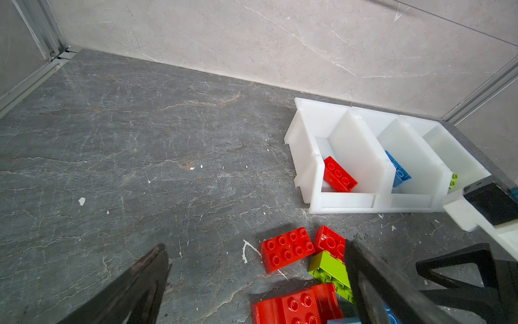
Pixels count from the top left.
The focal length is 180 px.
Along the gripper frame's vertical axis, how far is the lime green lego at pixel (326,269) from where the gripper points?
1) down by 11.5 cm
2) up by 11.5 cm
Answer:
1)
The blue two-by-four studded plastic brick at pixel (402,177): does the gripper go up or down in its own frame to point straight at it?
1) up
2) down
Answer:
2)
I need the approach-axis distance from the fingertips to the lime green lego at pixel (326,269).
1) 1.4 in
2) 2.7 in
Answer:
2)
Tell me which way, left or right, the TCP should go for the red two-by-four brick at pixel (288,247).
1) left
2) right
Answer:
2)
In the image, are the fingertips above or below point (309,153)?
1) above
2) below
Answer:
2)
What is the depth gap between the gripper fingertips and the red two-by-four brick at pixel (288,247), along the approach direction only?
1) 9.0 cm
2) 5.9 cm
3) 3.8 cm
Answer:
1)
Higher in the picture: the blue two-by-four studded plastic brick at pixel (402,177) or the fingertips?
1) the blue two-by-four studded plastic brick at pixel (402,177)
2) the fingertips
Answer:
1)
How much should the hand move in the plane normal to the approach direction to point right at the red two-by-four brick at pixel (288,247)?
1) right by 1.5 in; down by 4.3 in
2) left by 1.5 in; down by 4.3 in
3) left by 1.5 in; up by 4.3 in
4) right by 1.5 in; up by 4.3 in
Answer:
1)
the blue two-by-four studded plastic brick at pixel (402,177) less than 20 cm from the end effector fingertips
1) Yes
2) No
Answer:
2)
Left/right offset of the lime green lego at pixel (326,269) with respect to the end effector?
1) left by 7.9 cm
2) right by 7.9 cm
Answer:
2)
